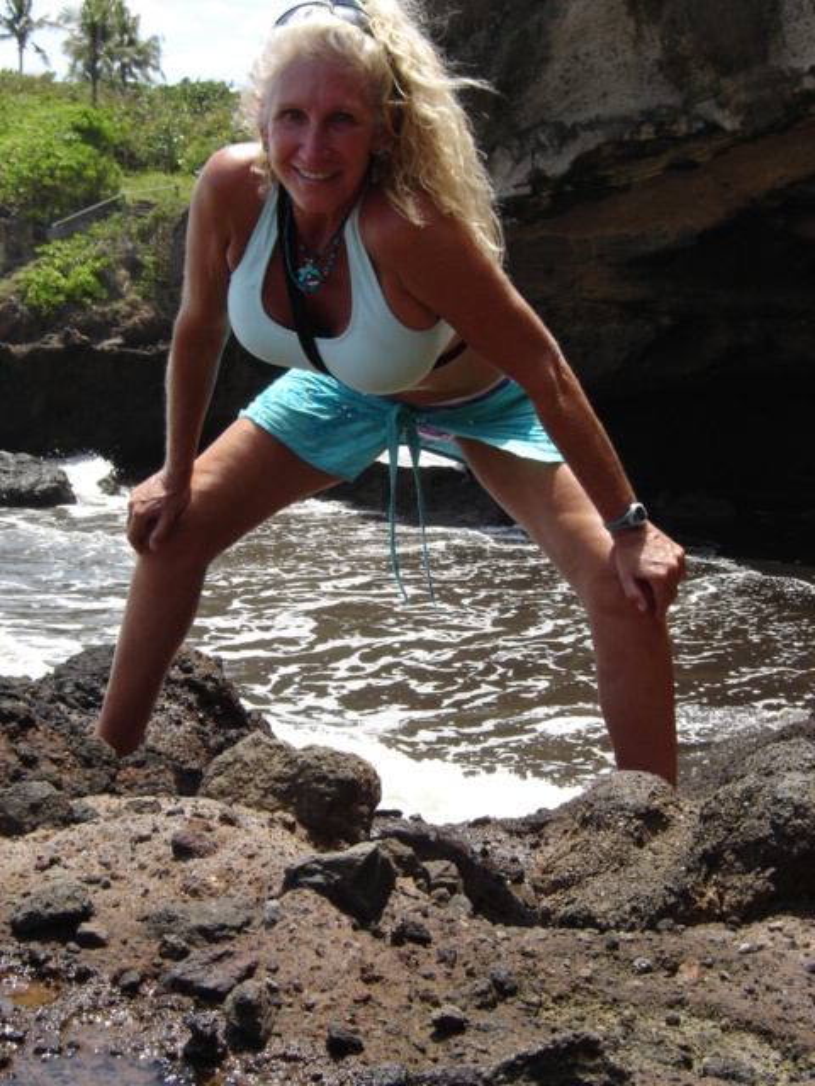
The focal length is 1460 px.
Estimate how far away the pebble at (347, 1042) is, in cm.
210.4
